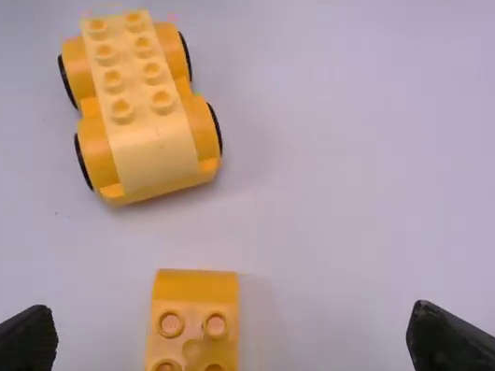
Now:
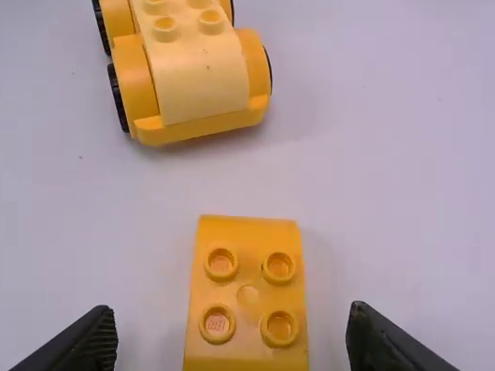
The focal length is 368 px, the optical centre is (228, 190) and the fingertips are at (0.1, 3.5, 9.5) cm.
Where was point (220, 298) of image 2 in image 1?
[168, 353]
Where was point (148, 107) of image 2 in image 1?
[110, 174]
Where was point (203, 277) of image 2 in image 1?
[155, 334]
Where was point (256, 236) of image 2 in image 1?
[198, 302]
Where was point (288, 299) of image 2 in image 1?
[221, 353]
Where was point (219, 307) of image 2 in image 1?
[167, 361]
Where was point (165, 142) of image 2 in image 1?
[127, 202]
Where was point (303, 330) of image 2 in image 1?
out of view
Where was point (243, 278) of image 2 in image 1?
[187, 335]
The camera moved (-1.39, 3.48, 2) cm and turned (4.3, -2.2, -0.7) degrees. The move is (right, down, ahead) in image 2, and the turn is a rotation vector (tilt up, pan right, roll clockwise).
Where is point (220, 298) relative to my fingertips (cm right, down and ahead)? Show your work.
Same point in image 1: (168, 353)
Lens distortion: small
With the camera's turn undone = (168, 353) rotated by (-4.3, 2.2, 0.7) degrees = (178, 385)
Parallax in y = 385 − 298 = 87 px
Pixels from centre = 385 − 190 = 195 px
Depth = (focal length × move down − pixels from centre × move ahead) ÷ parallax = (368 × 3.48 − 195 × 2) ÷ 87 = (1280.64 − 390) ÷ 87 = 890.64 ÷ 87 = 10.2 cm
Right of the camera = (x − centre x) × depth ÷ focal length = (220 − 228) × 10.2 ÷ 368 = -0.2 cm
Down from the camera = (y − centre y) × depth ÷ focal length = (298 − 190) × 10.2 ÷ 368 = 3.0 cm
Offset = (right, down, depth) − fingertips = (-0.2, 3.0, 10.2) − (0.1, 3.5, 9.5) = (-0.3, -0.5, 0.7) cm
Between the fingers? maybe
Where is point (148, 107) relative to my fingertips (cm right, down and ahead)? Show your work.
Same point in image 1: (110, 174)
Lens distortion: small
With the camera's turn undone = (110, 174) rotated by (-4.3, 2.2, 0.7) degrees = (126, 200)
Parallax in y = 200 − 107 = 93 px
Pixels from centre = 200 − 190 = 10 px
Depth = (focal length × move down − pixels from centre × move ahead) ÷ parallax = (368 × 3.48 − 10 × 2) ÷ 93 = (1280.64 − 20) ÷ 93 = 1260.64 ÷ 93 = 13.6 cm
Right of the camera = (x − centre x) × depth ÷ focal length = (148 − 228) × 13.6 ÷ 368 = -3.0 cm
Down from the camera = (y − centre y) × depth ÷ focal length = (107 − 190) × 13.6 ÷ 368 = -3.1 cm
Offset = (right, down, depth) − fingertips = (-3.0, -3.1, 13.6) − (0.1, 3.5, 9.5) = (-3.1, -6.6, 4.1) cm
Between the fingers? no
